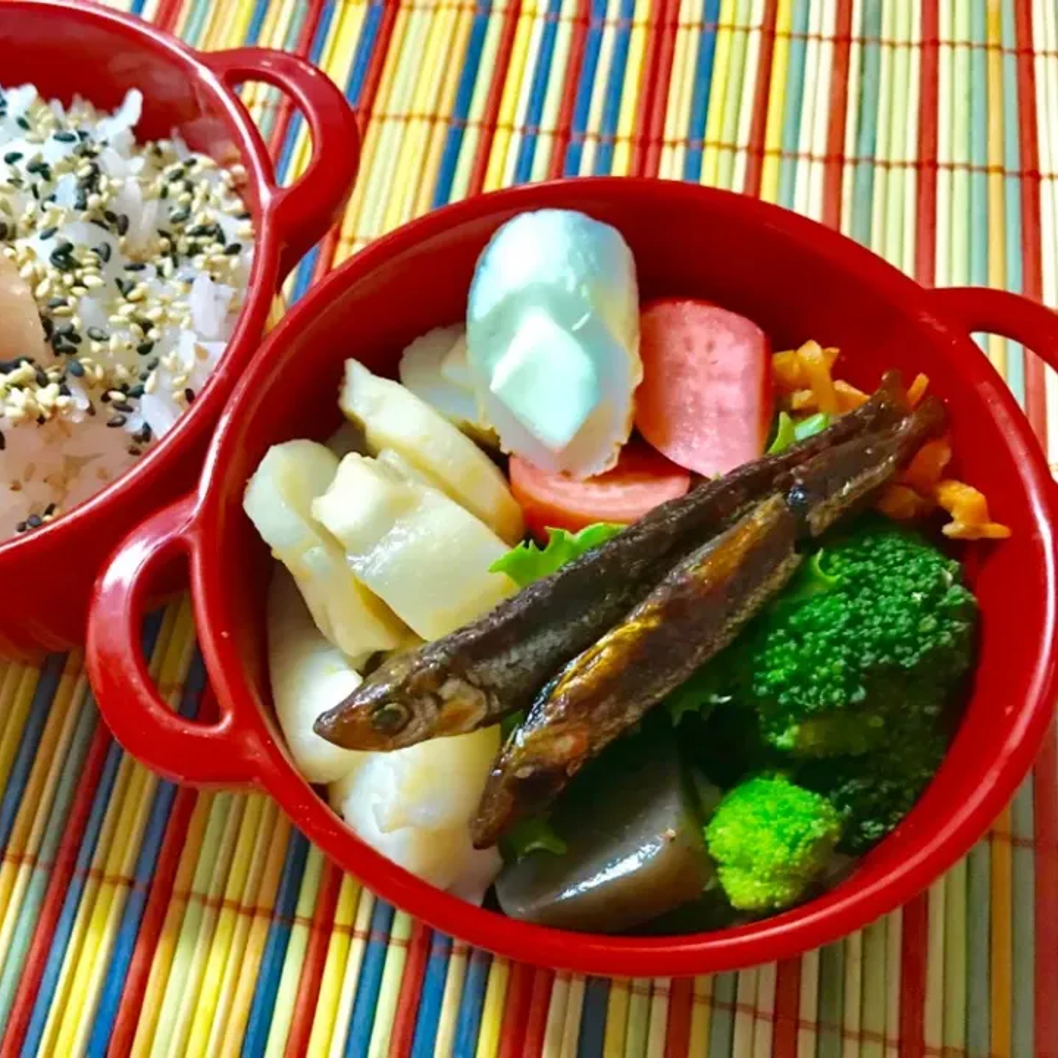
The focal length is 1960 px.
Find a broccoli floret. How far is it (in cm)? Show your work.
Pixel: (857, 644)
Endpoints: (763, 735), (948, 559)
Apparent span = sqrt((948 - 763)**2 + (735 - 559)**2) = 255 px
Actual span ~ 3.7 cm
Distance = focal length * actual span / apparent span = 1960 * 3.7 / 255 = 28.4 cm
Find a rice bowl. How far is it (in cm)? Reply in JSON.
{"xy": [2, 425], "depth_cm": 33.0}
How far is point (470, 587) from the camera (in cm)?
29.0
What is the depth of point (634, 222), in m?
0.315
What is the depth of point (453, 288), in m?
0.324
